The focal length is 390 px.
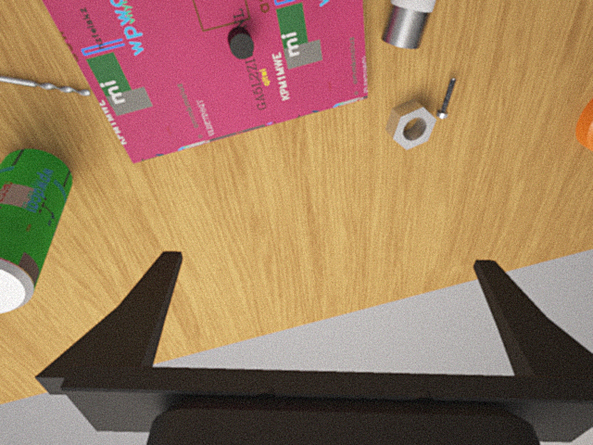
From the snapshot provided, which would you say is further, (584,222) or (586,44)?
(584,222)

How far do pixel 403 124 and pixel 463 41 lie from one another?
88 mm

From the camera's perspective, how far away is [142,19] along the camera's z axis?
0.882ft

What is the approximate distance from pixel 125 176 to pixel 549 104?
0.44 metres

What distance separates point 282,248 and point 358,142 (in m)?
0.15

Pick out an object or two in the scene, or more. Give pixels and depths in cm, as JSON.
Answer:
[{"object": "bolt", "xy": [447, 98], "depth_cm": 37.4}, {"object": "battery", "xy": [407, 22], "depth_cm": 29.5}, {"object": "nut", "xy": [416, 130], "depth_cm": 38.8}, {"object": "can", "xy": [28, 219], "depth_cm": 26.5}, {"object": "cap", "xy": [240, 43], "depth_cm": 27.5}, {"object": "book", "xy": [193, 70], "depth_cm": 29.8}]

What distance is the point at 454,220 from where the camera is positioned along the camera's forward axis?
50.1 cm

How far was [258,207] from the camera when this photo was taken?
0.42m

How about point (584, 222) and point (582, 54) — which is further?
point (584, 222)

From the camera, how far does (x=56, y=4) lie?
253mm

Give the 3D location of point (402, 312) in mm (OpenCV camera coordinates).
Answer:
(629, 536, 2300)

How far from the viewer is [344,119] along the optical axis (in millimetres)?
371

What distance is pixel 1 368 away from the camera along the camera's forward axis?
1.595 ft

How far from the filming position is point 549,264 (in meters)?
2.33

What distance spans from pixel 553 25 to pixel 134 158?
0.40 meters

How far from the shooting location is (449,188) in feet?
1.52

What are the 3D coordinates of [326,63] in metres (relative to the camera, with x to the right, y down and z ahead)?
(0.025, -0.130, 0.318)

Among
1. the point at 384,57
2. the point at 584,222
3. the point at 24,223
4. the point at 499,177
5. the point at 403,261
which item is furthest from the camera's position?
the point at 584,222
